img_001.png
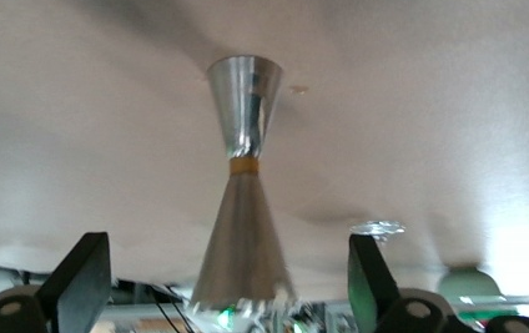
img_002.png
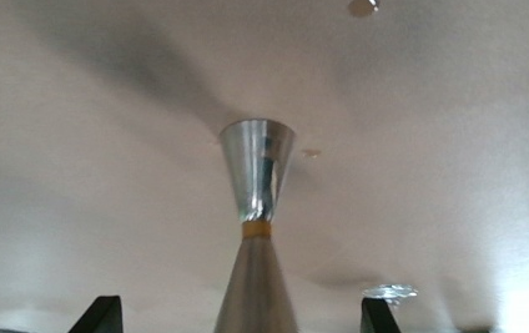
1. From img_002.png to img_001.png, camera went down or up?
down
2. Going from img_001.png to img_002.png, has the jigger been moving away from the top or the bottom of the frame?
the top
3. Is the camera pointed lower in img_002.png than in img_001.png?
no
